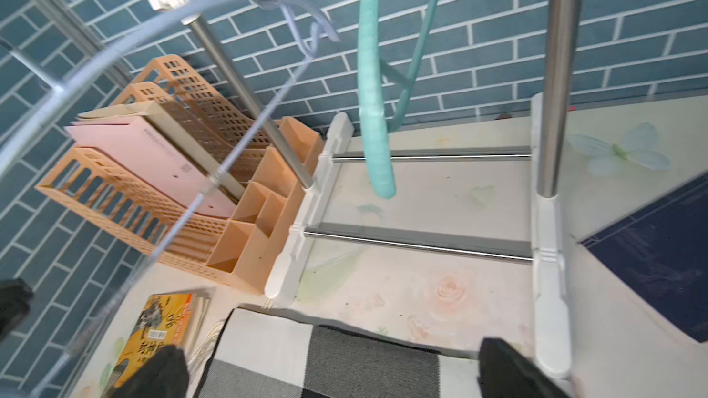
| the plaid cloth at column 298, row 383 L/R of the fingertips | left |
| approach-axis distance from the jaw tips to the plaid cloth | 0.205m |
